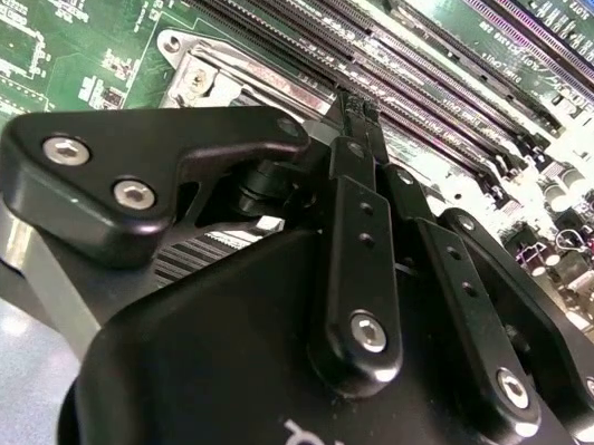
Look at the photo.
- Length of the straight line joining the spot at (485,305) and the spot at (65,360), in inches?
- 6.5 inches
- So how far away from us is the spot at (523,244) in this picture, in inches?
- 7.5 inches
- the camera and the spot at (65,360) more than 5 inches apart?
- yes
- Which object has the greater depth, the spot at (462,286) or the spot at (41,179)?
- the spot at (462,286)
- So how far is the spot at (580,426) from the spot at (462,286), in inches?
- 1.4 inches
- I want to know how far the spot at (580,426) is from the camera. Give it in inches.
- 3.4 inches
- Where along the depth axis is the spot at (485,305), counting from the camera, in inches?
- 3.5 inches
